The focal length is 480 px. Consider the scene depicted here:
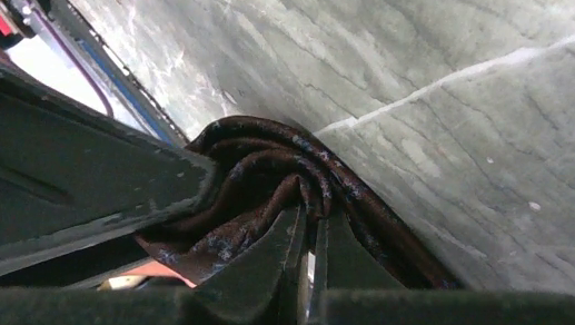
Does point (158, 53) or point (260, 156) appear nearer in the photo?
point (260, 156)

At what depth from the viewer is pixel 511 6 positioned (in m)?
0.06

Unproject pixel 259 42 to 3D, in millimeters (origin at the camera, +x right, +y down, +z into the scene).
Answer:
(-7, -31, 125)

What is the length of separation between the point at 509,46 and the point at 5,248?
118 mm

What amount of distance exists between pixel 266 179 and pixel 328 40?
0.06 m

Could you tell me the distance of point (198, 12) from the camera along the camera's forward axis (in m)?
0.15

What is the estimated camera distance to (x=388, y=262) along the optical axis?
0.419 ft

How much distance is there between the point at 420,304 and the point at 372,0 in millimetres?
58

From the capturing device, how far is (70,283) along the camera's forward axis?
15.6 cm

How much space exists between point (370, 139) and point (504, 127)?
0.135ft

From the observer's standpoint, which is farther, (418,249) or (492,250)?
(418,249)

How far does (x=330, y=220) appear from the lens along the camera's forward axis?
0.389 ft

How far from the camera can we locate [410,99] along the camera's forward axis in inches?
3.37

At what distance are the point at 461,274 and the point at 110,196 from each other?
9.0 cm

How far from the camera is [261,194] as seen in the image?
5.69 inches

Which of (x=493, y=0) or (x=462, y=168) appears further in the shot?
(x=462, y=168)

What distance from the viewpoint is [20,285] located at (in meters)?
0.15

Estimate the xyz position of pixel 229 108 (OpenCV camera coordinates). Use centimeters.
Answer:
(-2.2, -2.1, 19.0)

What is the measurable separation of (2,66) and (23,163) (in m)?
0.03

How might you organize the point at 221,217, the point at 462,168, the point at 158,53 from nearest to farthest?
1. the point at 462,168
2. the point at 221,217
3. the point at 158,53

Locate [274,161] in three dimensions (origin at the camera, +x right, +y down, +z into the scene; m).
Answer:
(-0.003, 0.000, 0.139)

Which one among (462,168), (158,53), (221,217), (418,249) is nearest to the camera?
(462,168)

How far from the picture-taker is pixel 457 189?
92 mm
